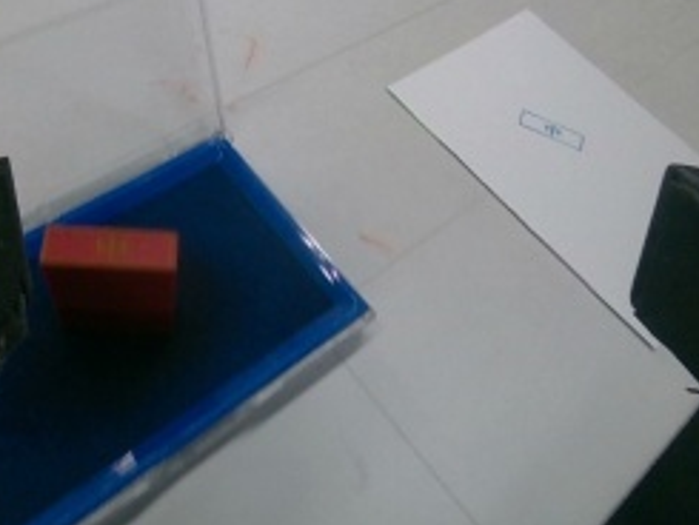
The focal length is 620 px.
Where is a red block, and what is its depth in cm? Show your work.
Position in the image: (109, 266)
Edges: (43, 275), (174, 281)
Size in the image = sqrt((174 - 43)^2 + (281 - 275)^2) = 131 px
True size: about 3.2 cm
Distance from the camera = focal length * true size / size in the image = 620 * 3.2 / 131 = 15.1 cm
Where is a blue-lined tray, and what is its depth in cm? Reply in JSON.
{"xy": [101, 403], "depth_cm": 17.3}
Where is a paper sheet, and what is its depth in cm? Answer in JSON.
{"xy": [563, 146], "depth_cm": 27.4}
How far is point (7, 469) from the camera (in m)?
0.161
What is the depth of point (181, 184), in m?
0.213
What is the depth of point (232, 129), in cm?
24.7
